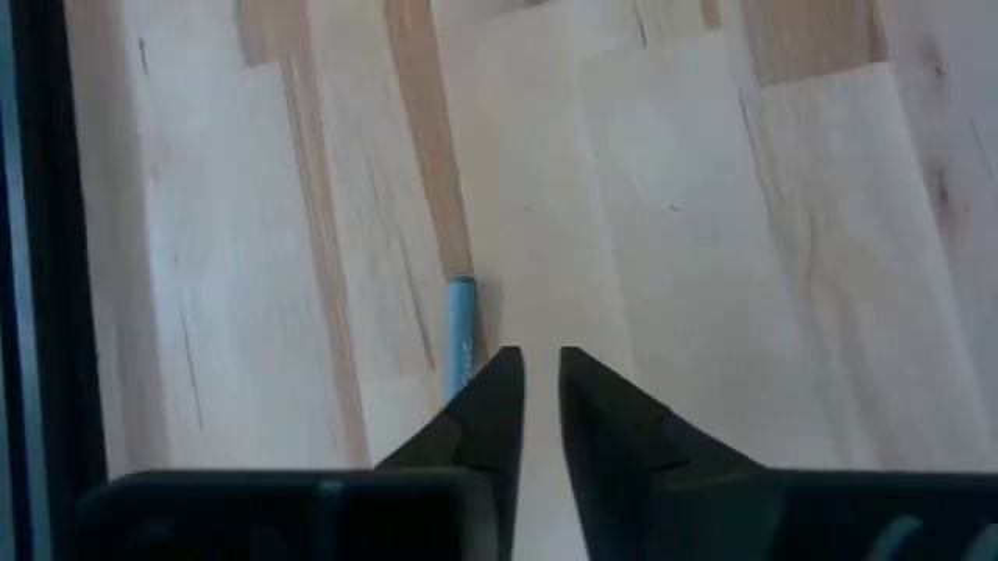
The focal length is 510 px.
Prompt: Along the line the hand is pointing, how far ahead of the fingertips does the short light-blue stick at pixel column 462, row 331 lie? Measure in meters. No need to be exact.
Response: Roughly 0.05 m.

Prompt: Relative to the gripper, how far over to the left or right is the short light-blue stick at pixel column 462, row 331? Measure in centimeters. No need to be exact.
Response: About 2 cm left.

